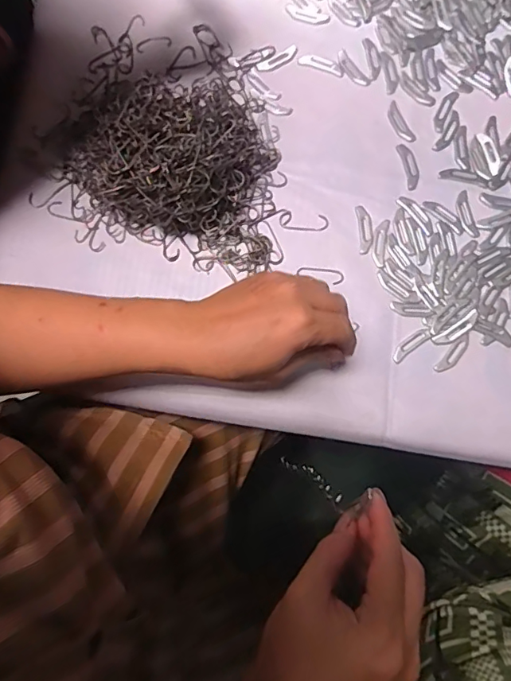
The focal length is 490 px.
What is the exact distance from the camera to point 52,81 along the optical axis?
1.528ft

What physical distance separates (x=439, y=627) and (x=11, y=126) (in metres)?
0.517

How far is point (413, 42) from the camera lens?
1.547ft

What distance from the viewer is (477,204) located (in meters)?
0.440

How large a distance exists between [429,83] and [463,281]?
19.7cm

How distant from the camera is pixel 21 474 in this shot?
0.268 meters

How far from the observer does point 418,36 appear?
1.549ft

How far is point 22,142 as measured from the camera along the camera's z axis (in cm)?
44.6

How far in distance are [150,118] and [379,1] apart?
0.271 m

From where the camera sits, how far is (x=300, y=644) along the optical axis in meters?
0.246

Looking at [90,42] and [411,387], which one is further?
[90,42]

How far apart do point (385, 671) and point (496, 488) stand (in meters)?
0.318

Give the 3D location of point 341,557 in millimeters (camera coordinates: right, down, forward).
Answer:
(48, 121, 274)

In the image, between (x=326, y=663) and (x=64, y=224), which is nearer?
(x=326, y=663)

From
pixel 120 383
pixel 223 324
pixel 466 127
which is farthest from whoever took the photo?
pixel 466 127

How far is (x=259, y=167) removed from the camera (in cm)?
44.4

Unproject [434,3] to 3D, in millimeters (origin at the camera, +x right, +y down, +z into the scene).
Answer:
(174, -328, 477)

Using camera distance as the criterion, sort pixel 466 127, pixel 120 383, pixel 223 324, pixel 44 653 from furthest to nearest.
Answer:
pixel 466 127, pixel 120 383, pixel 223 324, pixel 44 653

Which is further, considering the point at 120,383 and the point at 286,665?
the point at 120,383

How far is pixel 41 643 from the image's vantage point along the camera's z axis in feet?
0.766

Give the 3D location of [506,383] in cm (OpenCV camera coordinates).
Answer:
(21.2, 3.7, 41.3)

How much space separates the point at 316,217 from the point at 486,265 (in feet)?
0.509

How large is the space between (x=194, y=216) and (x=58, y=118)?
176 millimetres
